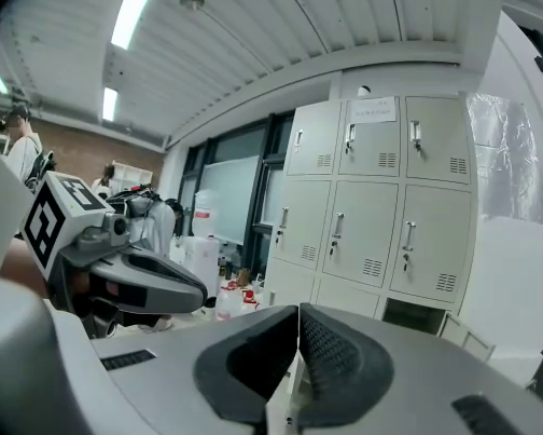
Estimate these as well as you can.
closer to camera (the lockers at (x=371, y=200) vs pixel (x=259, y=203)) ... lockers at (x=371, y=200)
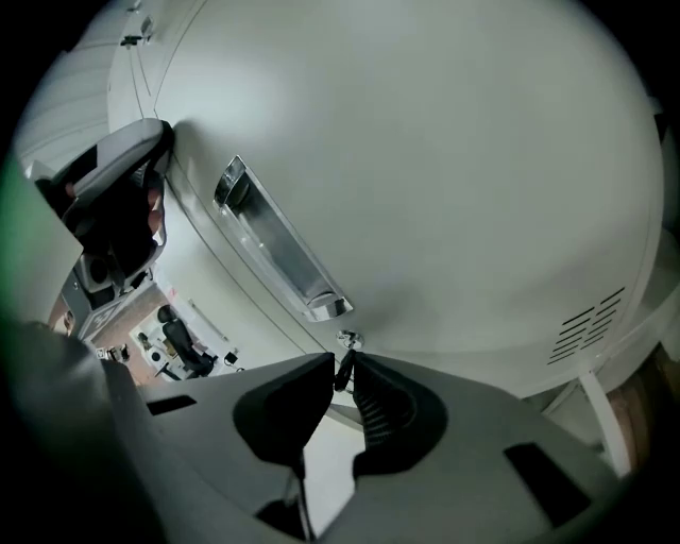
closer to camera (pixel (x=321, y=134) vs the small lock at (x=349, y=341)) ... pixel (x=321, y=134)
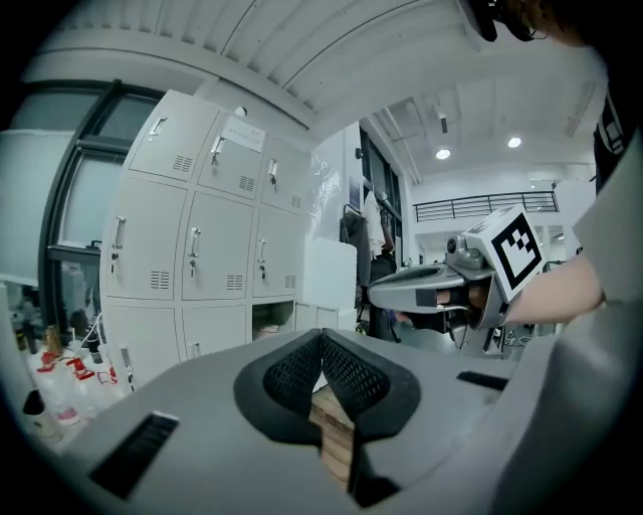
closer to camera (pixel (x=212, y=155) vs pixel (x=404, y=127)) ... pixel (x=212, y=155)
